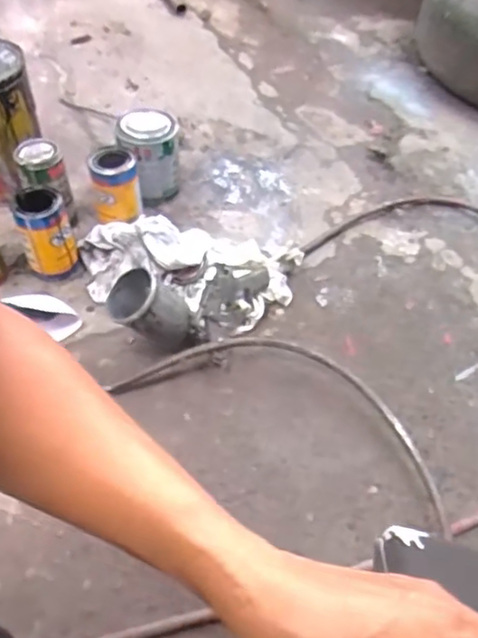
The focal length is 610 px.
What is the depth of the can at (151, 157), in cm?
105.7
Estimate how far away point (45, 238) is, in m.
0.88
